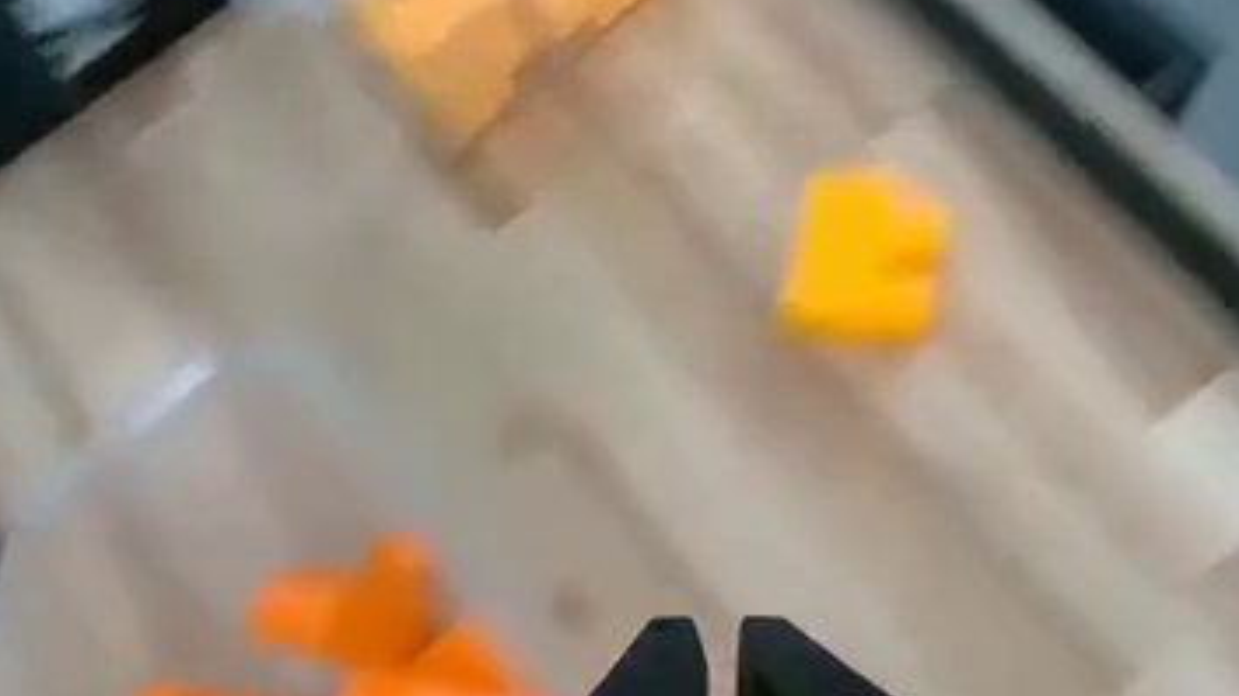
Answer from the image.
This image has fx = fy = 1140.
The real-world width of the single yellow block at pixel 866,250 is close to 66 millimetres.
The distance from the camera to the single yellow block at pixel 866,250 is 455 millimetres.
